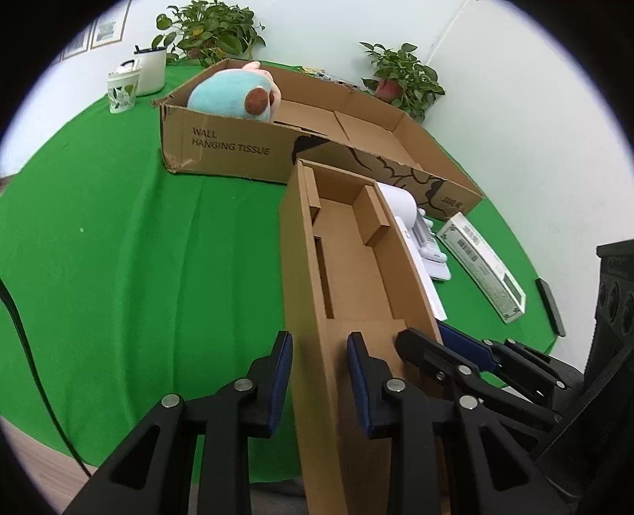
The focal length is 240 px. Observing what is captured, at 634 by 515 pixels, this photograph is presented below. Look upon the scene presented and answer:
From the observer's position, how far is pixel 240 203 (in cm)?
20.8

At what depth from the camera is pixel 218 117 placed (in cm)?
16.1

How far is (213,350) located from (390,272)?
0.133 m

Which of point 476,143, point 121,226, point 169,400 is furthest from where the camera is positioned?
point 476,143

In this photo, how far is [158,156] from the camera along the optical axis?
20.1cm

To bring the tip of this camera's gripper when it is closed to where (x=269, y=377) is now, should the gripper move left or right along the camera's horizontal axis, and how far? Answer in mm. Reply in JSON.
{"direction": "left", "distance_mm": 18}

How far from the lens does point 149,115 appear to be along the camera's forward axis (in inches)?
9.90

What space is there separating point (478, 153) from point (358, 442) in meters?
0.982

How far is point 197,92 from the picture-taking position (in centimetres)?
15.4

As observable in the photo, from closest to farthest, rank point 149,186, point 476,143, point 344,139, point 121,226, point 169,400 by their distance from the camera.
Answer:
1. point 169,400
2. point 121,226
3. point 149,186
4. point 344,139
5. point 476,143

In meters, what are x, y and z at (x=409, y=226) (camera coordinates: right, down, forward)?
(0.092, -0.049, 0.235)

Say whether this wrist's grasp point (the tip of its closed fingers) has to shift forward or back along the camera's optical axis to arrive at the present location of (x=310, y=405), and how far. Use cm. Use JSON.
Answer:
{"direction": "back", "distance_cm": 2.3}

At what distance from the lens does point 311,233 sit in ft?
0.470

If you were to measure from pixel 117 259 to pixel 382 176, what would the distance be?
270 mm

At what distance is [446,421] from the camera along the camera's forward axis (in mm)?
61

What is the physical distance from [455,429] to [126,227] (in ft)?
0.775

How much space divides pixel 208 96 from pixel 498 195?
33.84 inches

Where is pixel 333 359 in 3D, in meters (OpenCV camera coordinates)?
(0.007, 0.043, 0.119)

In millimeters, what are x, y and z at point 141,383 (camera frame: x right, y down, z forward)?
(-102, 63, 102)

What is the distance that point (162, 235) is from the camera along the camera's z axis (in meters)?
0.160

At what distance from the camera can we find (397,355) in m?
0.138

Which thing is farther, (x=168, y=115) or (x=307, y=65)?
(x=307, y=65)

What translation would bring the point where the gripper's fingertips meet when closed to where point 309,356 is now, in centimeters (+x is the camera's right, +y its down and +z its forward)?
(-0.4, 0.6, -1.5)

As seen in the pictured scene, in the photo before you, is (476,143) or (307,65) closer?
(476,143)

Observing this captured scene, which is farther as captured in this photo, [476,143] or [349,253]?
[476,143]

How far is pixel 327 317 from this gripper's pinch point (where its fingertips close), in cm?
2.1

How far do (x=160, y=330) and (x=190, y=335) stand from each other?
2.1 centimetres
